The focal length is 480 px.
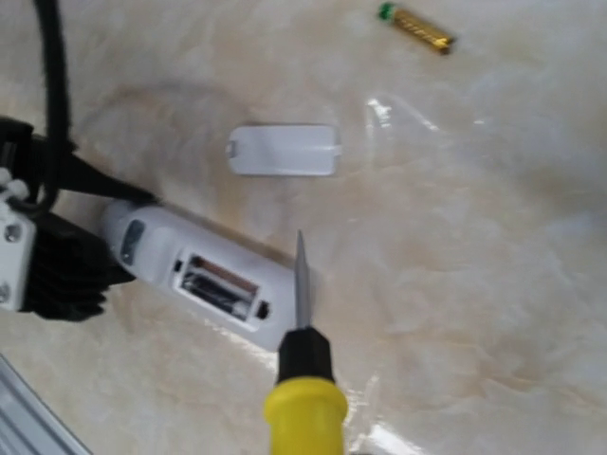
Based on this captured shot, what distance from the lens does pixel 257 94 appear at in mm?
275

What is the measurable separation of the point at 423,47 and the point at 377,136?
0.05 metres

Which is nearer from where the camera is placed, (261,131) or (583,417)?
(583,417)

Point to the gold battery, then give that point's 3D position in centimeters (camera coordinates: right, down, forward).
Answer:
(417, 27), at (6.1, -10.4, 23.6)

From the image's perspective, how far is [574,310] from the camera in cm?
21.5

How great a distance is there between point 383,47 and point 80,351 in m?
0.28

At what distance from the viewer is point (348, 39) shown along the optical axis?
257mm

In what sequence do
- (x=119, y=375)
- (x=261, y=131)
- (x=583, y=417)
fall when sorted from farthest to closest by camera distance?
(x=119, y=375) > (x=261, y=131) > (x=583, y=417)

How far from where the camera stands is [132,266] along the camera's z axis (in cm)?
27.9

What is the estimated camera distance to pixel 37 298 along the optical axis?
0.17m

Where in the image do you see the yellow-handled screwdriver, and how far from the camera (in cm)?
(303,380), 10.0 cm

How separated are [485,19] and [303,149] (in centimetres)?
11.9

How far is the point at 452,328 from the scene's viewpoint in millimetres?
236

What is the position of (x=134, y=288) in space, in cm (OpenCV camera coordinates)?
(-10.6, 3.9, 30.2)

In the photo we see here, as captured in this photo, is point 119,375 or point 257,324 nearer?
point 257,324

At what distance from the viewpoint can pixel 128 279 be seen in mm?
291

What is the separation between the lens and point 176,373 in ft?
0.95

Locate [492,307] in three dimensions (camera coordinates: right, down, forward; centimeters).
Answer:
(9.6, 4.0, 22.9)

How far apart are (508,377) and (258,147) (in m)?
0.18
